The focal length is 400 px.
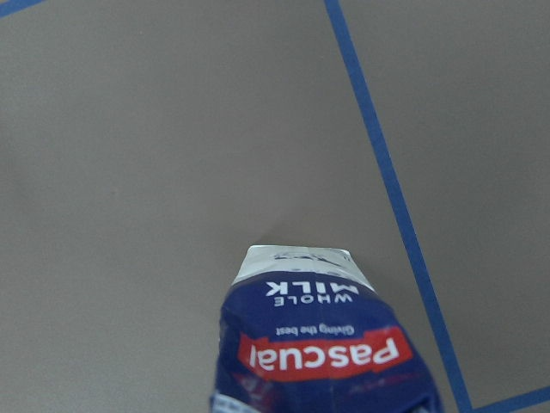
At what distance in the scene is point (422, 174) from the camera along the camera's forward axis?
0.944 feet

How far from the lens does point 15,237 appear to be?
30.3 centimetres

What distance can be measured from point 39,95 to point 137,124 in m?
0.077

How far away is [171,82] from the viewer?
11.56 inches

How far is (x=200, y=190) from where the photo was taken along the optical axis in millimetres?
295

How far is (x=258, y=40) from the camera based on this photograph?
290mm

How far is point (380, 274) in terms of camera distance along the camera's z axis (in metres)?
0.291

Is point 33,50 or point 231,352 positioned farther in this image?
point 33,50

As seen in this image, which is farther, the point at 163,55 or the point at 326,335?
the point at 163,55

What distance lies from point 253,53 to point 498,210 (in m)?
0.209

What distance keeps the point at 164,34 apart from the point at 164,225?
14.0 centimetres

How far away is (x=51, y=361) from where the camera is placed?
11.99 inches

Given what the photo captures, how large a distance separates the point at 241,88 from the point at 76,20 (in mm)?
133

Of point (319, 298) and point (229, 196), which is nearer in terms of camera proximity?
point (319, 298)

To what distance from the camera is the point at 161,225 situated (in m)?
0.297

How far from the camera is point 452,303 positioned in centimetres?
29.0

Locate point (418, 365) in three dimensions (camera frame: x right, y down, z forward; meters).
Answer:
(0.049, 0.053, 0.136)

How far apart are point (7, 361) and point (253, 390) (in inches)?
10.69

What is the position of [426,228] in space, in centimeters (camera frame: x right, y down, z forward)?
(10.9, 1.4, 28.9)

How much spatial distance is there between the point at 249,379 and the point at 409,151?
0.210 m

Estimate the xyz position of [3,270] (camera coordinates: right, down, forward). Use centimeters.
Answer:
(-20.8, 4.7, 30.4)
